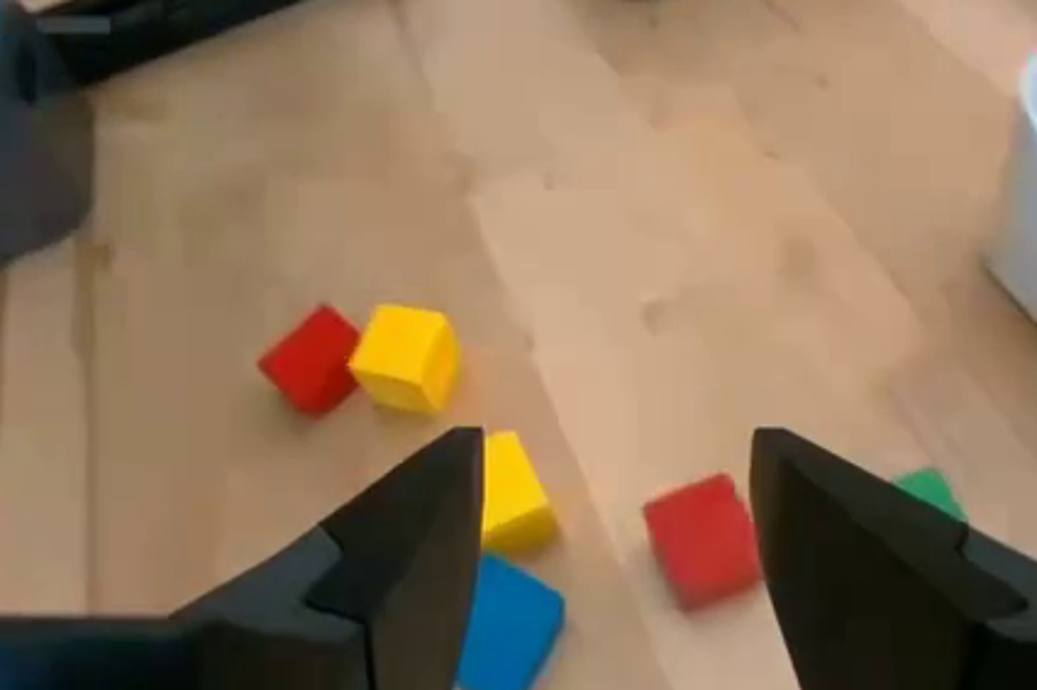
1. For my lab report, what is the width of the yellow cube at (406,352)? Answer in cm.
About 3.8 cm.
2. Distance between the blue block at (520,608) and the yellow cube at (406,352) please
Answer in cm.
About 10.3 cm.
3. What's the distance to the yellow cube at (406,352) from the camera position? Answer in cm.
About 29.6 cm.
